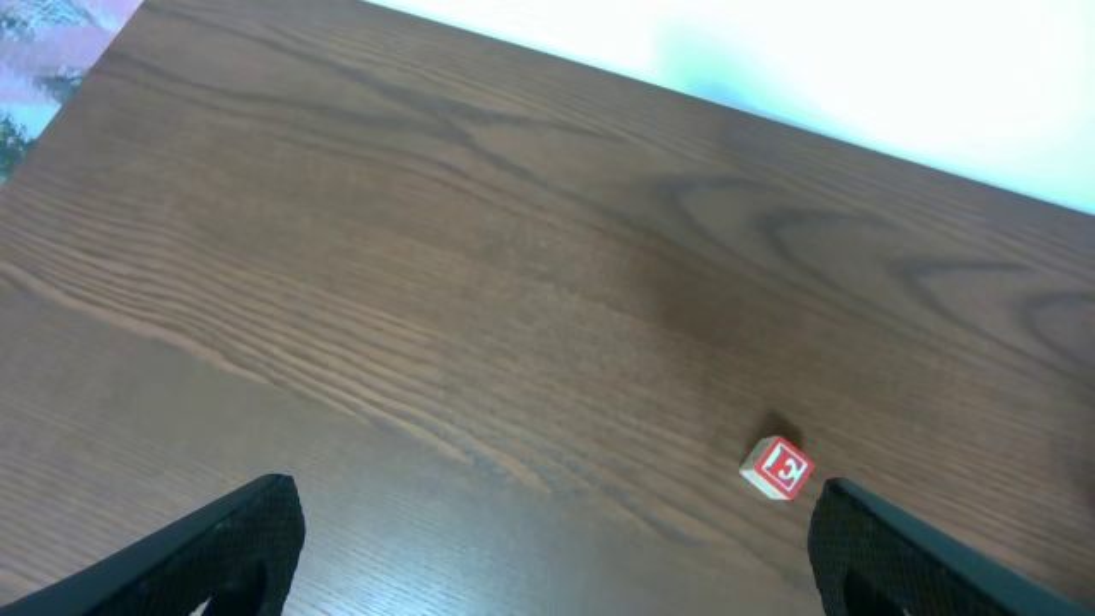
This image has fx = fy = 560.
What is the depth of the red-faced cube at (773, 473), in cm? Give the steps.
Real span ≈ 3.6 cm
Edges: (760, 490), (794, 447)
Apparent span = √((794 - 760)² + (490 - 447)²) = 55 px
Distance from the camera = focal length · real span / apparent span = 560 · 3.6 / 55 = 36.7 cm
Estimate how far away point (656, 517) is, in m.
0.378
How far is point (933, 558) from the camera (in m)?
0.066
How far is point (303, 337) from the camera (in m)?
0.417
